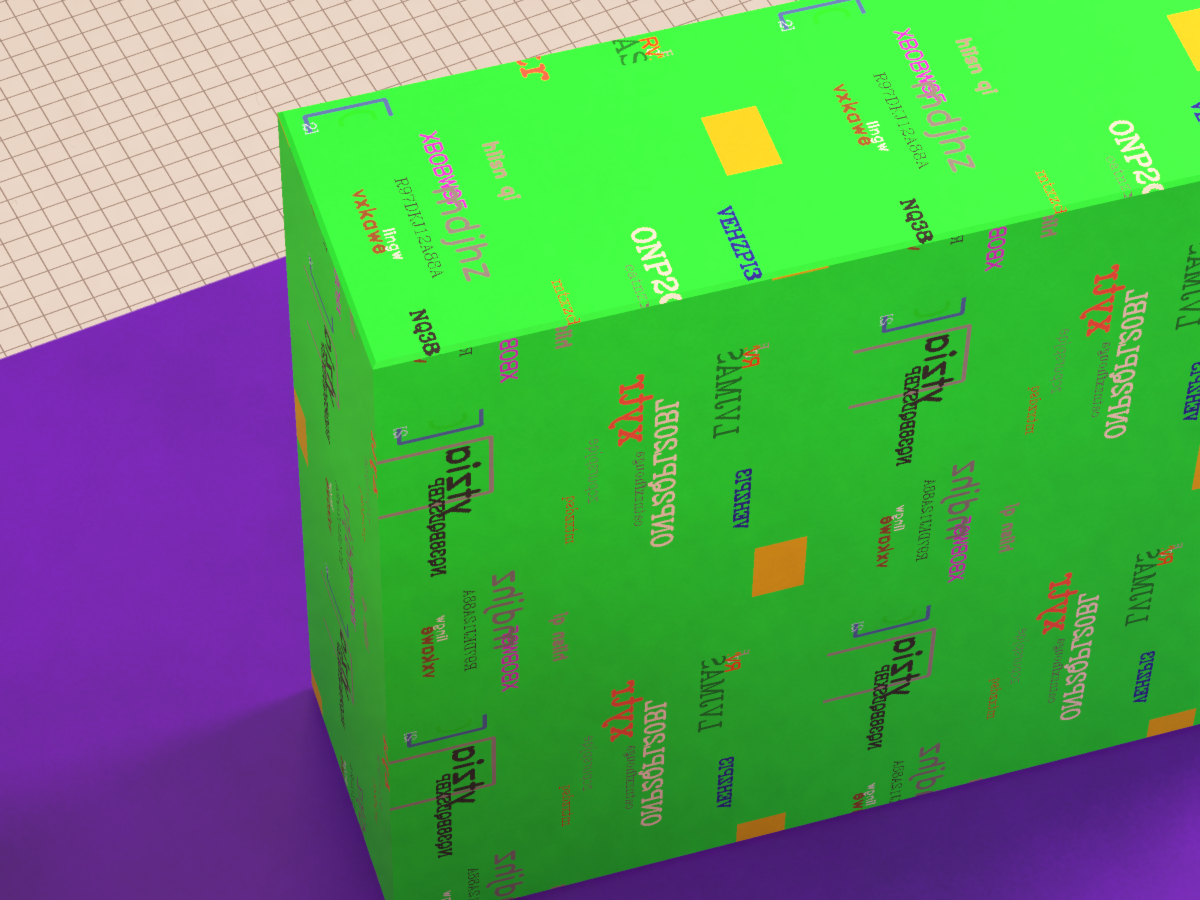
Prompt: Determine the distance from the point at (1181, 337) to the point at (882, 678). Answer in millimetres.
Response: Approx. 96 millimeters.

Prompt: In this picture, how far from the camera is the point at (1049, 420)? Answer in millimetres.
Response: Approx. 800 millimeters.

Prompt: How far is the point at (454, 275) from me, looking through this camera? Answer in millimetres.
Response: Approx. 744 millimeters.

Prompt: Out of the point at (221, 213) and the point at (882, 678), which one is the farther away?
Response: The point at (221, 213).

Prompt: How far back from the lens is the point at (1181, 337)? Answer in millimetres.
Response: Approx. 793 millimeters.

